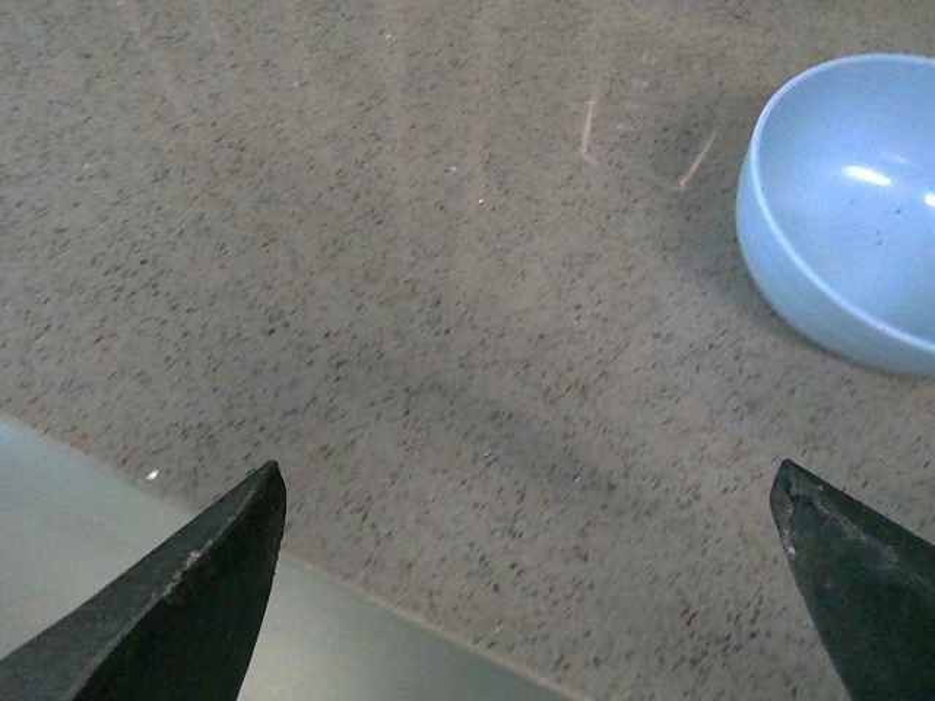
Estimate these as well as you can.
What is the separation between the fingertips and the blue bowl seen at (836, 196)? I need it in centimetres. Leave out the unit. 25.3
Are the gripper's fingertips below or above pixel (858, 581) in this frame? above
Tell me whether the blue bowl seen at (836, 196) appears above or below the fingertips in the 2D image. above
